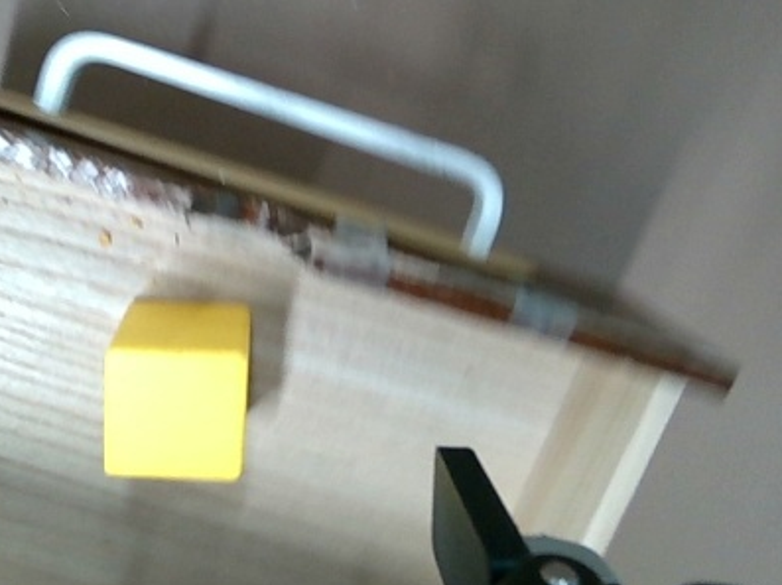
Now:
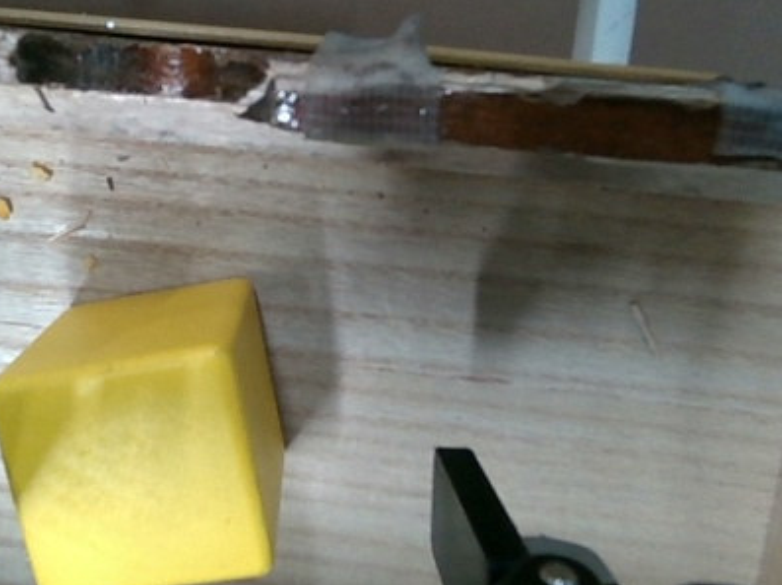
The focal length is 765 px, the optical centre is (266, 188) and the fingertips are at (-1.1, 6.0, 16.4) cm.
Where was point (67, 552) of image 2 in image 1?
[124, 450]
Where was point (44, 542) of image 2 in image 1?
[113, 443]
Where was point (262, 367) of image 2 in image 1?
[247, 367]
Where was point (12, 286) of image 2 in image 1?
[98, 287]
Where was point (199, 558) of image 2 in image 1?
[202, 467]
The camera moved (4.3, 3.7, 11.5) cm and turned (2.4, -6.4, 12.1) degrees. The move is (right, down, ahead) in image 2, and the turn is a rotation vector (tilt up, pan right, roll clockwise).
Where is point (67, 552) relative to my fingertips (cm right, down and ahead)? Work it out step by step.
Match in image 1: (124, 450)
Lens distortion: small
Corrected for the turn = (124, 450) rotated by (-2.4, 6.4, -12.1) degrees = (270, 498)
Disparity in x = 270 - 67 = 203 px
Pixels from centre = 270 - 266 = 4 px
Depth = (focal length × move right - pixels from centre × move ahead) / disparity = (765 × 4.3 - 4 × 11.5) / 203 = (3289.5 - 46) / 203 = 3243.5 / 203 = 16.0 cm
Right of the camera = (x - centre x) × depth / focal length = (67 - 266) × 16.0 / 765 = -4.2 cm
Down from the camera = (y - centre y) × depth / focal length = (552 - 188) × 16.0 / 765 = 7.6 cm
From the fingertips = (right, down, depth) - fingertips = (-4.2, 7.6, 16.0) - (-1.1, 6.0, 16.4) = (-3.1, 1.6, -0.4) cm
Would closing now pinch that exact spot? maybe
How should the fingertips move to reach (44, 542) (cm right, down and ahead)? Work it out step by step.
Match in image 1: (113, 443)
Lens distortion: small
Corrected for the turn = (113, 443) rotated by (-2.4, 6.4, -12.1) degrees = (258, 493)
Disparity in x = 258 - 44 = 214 px
Pixels from centre = 258 - 266 = -8 px
Depth = (focal length × move right - pixels from centre × move ahead) / disparity = (765 × 4.3 - (-8) × 11.5) / 214 = (3289.5 - (-92)) / 214 = 3381.5 / 214 = 15.8 cm
Right of the camera = (x - centre x) × depth / focal length = (44 - 266) × 15.8 / 765 = -4.6 cm
Down from the camera = (y - centre y) × depth / focal length = (542 - 188) × 15.8 / 765 = 7.3 cm
From the fingertips = (right, down, depth) - fingertips = (-4.6, 7.3, 15.8) - (-1.1, 6.0, 16.4) = (-3.5, 1.3, -0.6) cm
Would closing now pinch that exact spot? maybe
